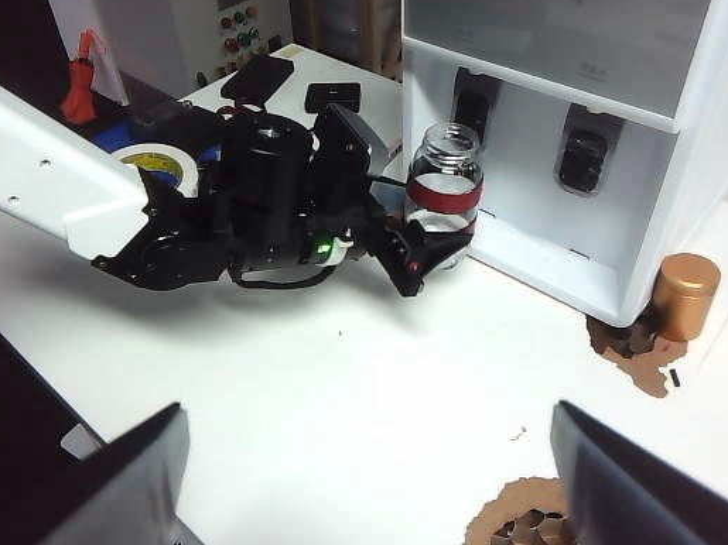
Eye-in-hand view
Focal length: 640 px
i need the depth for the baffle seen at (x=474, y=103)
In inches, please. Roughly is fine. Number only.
21

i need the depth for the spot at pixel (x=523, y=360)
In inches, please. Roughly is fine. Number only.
22

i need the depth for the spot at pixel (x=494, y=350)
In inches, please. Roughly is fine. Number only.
23

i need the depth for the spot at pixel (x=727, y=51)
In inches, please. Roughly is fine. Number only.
16

